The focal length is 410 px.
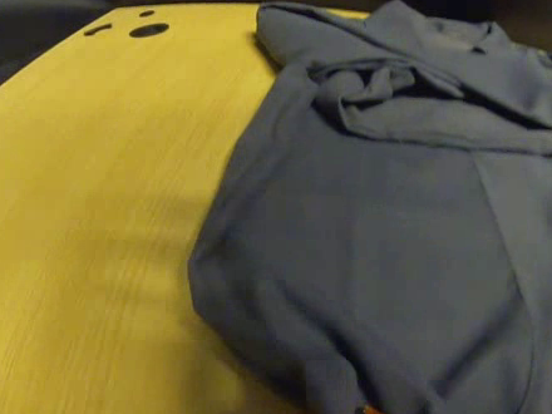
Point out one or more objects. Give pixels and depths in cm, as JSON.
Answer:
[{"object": "grey button-up shirt", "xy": [422, 242], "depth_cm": 21.1}, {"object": "yellow wooden table", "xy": [45, 280], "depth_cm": 20.9}]

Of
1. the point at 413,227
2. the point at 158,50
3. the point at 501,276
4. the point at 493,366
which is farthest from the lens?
the point at 158,50

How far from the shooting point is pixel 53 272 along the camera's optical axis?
213 mm

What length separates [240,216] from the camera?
232 millimetres

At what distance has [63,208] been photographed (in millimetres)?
250

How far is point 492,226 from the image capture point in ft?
0.71

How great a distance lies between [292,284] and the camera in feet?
0.62

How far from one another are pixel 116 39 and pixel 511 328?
56.2 cm

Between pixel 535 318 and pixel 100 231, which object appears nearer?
pixel 535 318

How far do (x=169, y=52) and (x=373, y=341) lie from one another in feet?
1.35

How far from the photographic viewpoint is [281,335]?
6.58 inches

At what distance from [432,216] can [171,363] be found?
171 mm

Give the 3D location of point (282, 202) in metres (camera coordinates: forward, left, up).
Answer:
(0.239, -0.004, 0.003)

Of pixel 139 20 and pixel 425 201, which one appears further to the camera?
pixel 139 20

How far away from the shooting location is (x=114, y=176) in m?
0.27

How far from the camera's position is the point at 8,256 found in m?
0.22

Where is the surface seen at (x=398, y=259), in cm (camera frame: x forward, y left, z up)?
(20.4, -6.5, -3.1)

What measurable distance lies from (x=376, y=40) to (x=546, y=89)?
0.16 m
